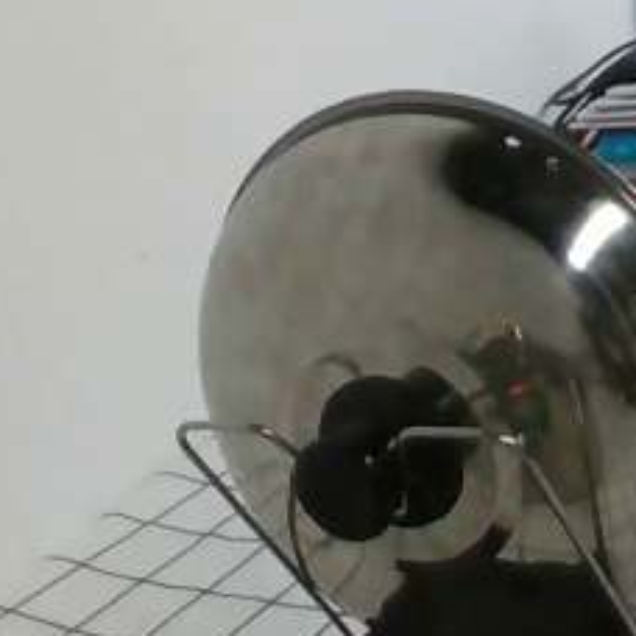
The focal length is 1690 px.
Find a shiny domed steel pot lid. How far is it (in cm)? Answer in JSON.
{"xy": [430, 260], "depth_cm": 51.7}
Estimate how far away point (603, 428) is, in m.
0.52
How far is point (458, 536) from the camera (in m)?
0.56
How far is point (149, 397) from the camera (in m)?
0.87
